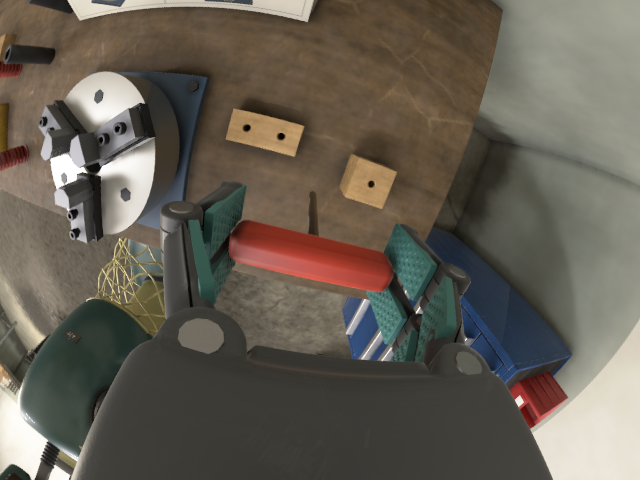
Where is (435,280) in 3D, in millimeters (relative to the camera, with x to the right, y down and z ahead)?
(49, 17, 95)

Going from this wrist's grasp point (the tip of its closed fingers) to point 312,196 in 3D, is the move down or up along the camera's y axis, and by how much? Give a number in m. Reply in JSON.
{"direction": "up", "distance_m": 0.046}

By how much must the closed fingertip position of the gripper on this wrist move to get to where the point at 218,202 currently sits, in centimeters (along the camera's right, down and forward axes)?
(-3.7, -2.2, -3.8)

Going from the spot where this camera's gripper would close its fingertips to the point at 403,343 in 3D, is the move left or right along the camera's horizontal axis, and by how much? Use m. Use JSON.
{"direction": "right", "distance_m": 0.041}

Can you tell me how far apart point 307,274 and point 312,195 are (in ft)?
0.38

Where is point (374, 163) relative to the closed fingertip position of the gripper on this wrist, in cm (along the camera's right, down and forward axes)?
(6.7, -9.6, 14.1)

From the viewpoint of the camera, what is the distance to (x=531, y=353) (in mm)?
403

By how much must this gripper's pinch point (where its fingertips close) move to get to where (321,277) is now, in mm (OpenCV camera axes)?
(4, 11, -12)

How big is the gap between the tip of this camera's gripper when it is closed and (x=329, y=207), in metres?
0.22

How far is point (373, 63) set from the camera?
25.7 cm

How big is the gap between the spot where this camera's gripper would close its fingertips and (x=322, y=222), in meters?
0.23

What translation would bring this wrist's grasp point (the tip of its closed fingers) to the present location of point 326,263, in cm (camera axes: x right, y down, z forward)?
(0.7, 0.4, -1.5)

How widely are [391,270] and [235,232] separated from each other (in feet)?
0.26

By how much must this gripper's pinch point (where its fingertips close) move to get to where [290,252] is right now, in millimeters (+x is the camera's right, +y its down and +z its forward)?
(-10, -1, -18)

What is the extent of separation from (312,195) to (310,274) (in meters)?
0.12

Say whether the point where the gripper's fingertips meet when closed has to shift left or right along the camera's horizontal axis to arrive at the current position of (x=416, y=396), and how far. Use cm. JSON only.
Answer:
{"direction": "right", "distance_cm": 2.0}

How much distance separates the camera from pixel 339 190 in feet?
1.09

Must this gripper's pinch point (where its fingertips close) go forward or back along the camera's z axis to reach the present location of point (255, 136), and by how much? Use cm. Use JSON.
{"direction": "forward", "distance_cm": 14.2}

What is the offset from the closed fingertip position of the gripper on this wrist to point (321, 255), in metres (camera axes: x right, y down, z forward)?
(0.004, 0.000, -0.016)

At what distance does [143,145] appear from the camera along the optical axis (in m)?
0.20
